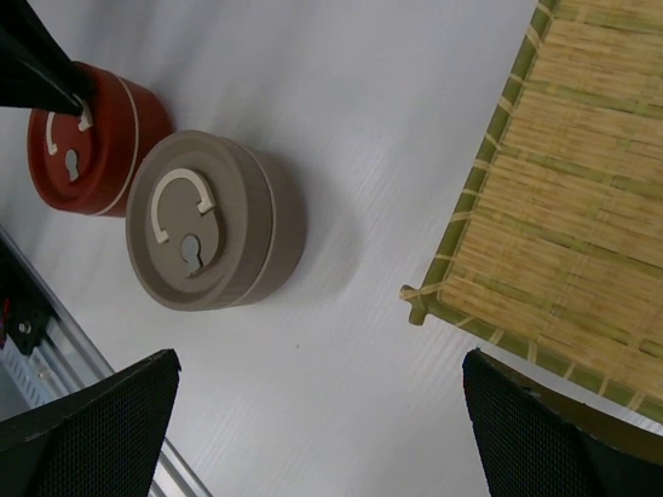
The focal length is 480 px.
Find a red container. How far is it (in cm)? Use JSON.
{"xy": [104, 150], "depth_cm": 34.1}
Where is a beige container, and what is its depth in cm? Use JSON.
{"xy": [214, 211], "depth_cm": 29.0}
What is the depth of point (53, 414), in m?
0.094
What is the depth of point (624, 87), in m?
0.223
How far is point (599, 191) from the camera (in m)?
0.230
